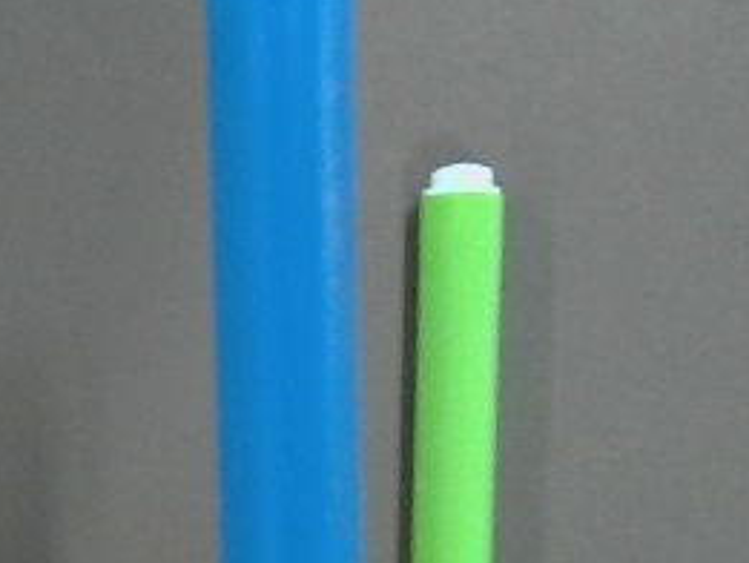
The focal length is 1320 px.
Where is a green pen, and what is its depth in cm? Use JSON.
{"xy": [460, 205], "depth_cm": 25.1}
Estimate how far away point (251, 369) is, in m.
0.126
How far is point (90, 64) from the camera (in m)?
0.265
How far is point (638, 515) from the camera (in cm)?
26.4
